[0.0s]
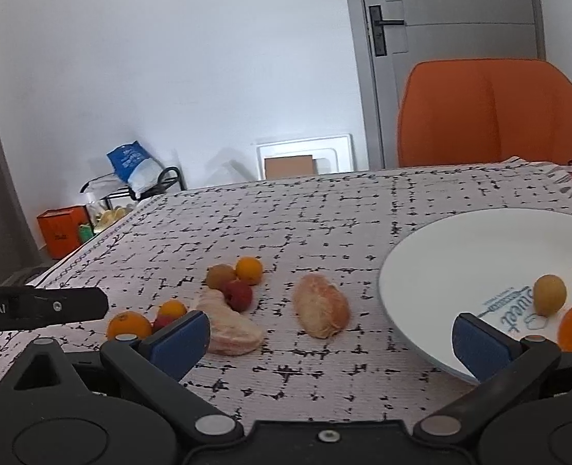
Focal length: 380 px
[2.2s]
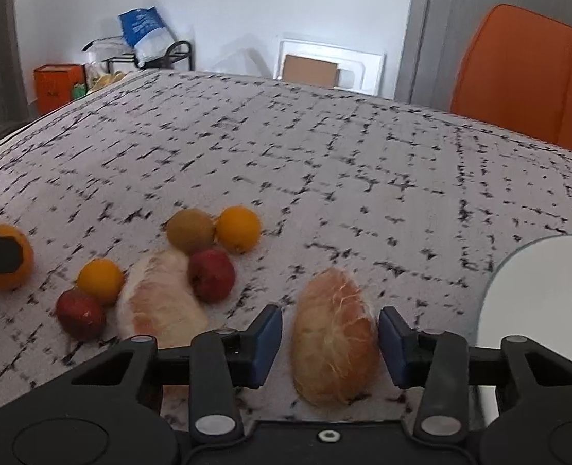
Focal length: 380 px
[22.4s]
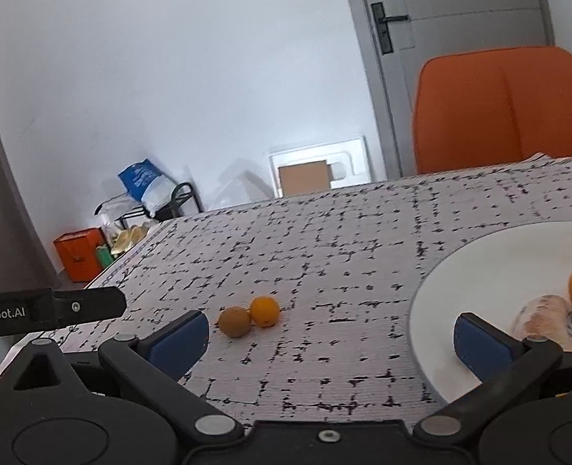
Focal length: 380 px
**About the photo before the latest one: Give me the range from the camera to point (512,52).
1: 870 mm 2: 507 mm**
2

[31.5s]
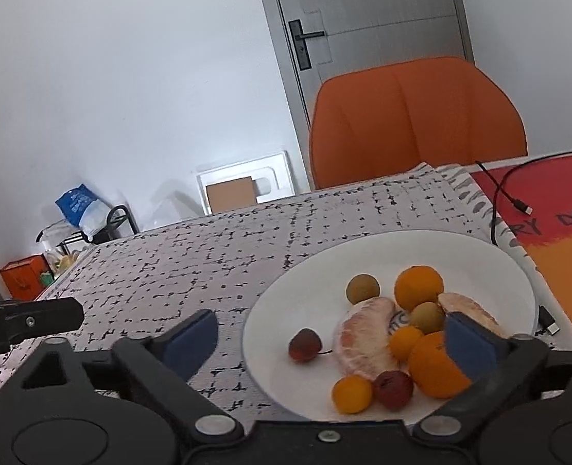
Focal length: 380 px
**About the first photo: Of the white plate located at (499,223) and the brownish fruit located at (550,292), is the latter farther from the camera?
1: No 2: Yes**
1

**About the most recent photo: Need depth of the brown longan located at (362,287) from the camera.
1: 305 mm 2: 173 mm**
1

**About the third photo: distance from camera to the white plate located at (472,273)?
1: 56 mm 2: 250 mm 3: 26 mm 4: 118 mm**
2

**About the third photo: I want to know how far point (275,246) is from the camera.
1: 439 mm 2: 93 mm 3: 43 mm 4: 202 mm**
1

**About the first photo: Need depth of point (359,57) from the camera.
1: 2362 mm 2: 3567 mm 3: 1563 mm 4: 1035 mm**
3

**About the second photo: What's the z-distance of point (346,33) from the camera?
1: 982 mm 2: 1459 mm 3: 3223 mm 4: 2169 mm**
2

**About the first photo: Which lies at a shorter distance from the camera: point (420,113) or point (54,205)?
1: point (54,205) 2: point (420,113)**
2

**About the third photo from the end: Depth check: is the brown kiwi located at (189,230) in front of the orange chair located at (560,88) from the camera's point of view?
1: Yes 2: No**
1

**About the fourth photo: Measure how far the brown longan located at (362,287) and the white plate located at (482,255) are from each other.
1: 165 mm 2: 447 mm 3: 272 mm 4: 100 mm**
4

